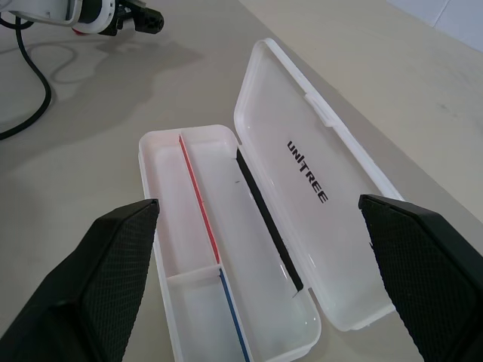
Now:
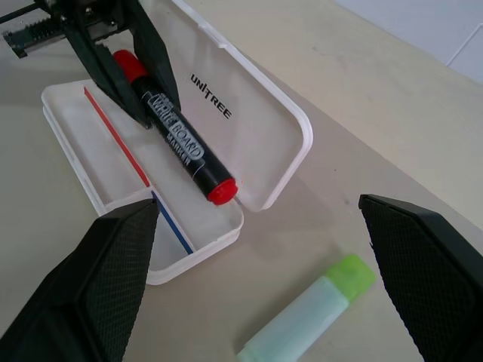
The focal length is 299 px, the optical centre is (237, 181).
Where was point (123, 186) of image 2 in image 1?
[193, 257]
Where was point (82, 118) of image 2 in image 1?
[171, 170]
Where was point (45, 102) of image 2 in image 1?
[141, 149]
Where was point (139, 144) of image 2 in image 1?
[220, 208]
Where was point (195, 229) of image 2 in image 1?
[260, 332]
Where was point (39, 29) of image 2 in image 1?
moved
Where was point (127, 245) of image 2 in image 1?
on the gripper
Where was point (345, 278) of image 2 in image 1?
out of view
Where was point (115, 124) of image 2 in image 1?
[202, 180]
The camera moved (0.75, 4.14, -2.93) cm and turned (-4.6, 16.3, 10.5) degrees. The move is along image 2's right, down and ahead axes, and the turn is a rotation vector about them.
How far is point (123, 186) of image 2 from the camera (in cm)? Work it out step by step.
Same point in image 1: (193, 257)
Lens distortion: small
With the camera's turn undone = (193, 257) rotated by (4.6, -16.3, -10.5) degrees = (116, 252)
Shift in y = 252 - 186 = 66 px
Pixels from centre = 252 - 181 = 71 px
Depth = (focal length * move down - pixels from centre * move ahead) / shift = (299 * 4.14 - 71 * (-2.93)) / 66 = (1237.86 - (-208.03)) / 66 = 1445.89 / 66 = 21.9 cm
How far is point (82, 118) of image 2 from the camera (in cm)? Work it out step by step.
Same point in image 1: (171, 170)
Lens distortion: small
With the camera's turn undone = (171, 170) rotated by (4.6, -16.3, -10.5) degrees = (69, 165)
Shift in y = 165 - 118 = 47 px
Pixels from centre = 165 - 181 = -16 px
Depth = (focal length * move down - pixels from centre * move ahead) / shift = (299 * 4.14 - (-16) * (-2.93)) / 47 = (1237.86 - 46.88) / 47 = 1190.98 / 47 = 25.3 cm
